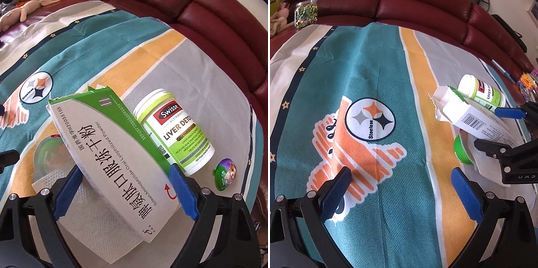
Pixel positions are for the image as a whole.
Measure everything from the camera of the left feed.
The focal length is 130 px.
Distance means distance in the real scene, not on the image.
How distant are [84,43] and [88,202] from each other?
25.5 centimetres

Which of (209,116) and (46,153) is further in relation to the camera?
(209,116)

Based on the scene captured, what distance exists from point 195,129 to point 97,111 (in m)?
0.092

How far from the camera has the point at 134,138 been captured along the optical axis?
0.110 meters

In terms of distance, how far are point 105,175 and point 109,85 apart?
0.420 feet

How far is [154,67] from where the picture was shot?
201mm

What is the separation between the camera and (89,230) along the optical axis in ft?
0.343

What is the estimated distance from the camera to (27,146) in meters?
0.113

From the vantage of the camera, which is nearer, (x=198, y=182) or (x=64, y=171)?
(x=64, y=171)

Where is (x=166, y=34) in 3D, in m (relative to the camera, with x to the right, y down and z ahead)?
(0.093, -0.269, 0.260)

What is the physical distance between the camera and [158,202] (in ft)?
0.320

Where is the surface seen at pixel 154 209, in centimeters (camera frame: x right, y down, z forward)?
(1.8, 6.4, 9.3)

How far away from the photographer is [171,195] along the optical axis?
10.6 centimetres

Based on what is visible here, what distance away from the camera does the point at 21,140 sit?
0.368 ft

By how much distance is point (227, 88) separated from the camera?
26.2 cm

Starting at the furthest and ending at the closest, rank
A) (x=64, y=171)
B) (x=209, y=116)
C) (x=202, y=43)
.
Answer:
(x=202, y=43), (x=209, y=116), (x=64, y=171)

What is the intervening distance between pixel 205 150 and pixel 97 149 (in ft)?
0.309
